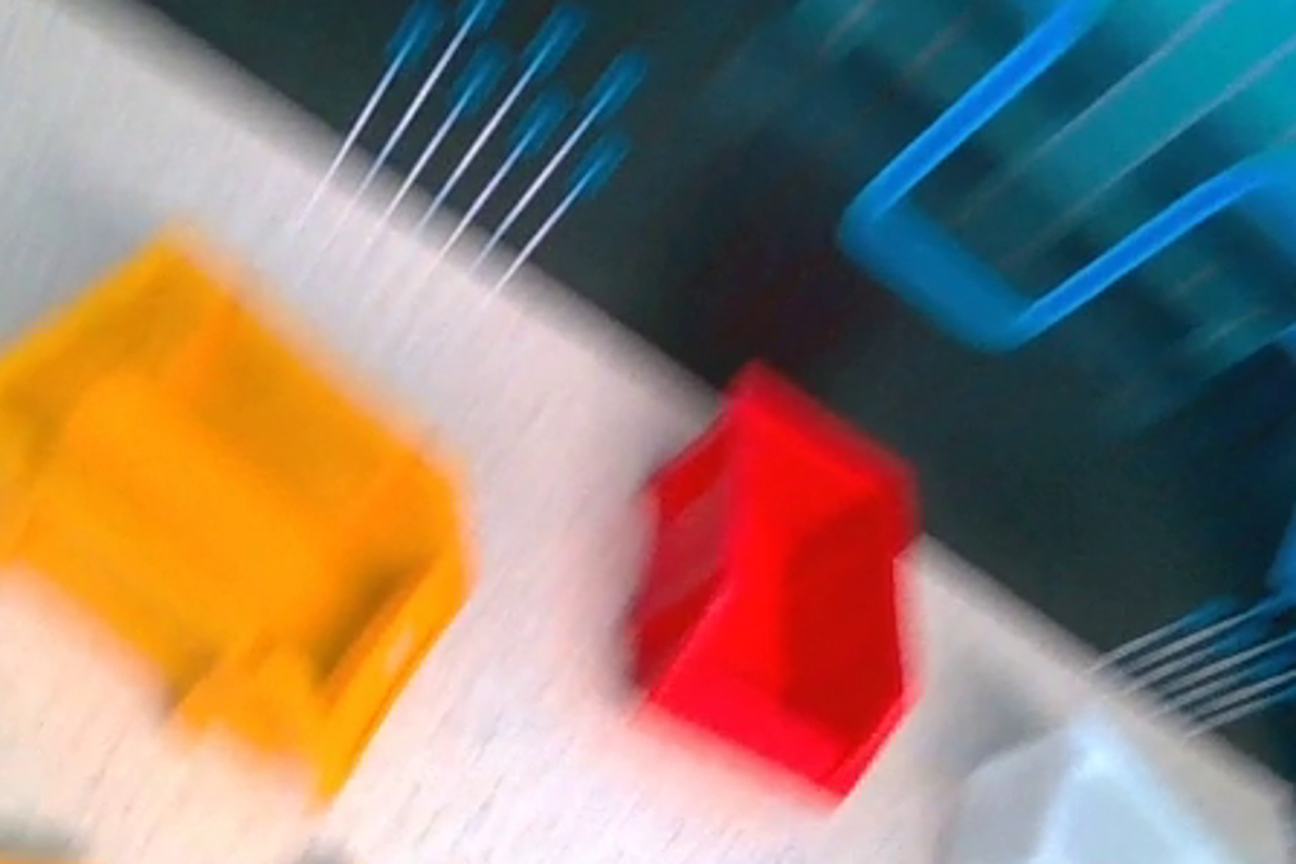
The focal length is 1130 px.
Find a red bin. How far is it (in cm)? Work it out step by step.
Location: (766, 621)
Endpoints: (647, 491), (908, 673)
Apparent size = sqrt((908 - 647)^2 + (673 - 491)^2) = 318 px
Actual size ≈ 16.3 cm
Distance from the camera = focal length * actual size / apparent size = 1130 * 16.3 / 318 = 57.9 cm
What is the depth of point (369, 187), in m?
0.60
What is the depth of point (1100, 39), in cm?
49.6
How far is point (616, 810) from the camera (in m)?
0.50
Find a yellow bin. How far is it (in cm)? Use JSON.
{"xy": [160, 459], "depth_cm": 45.1}
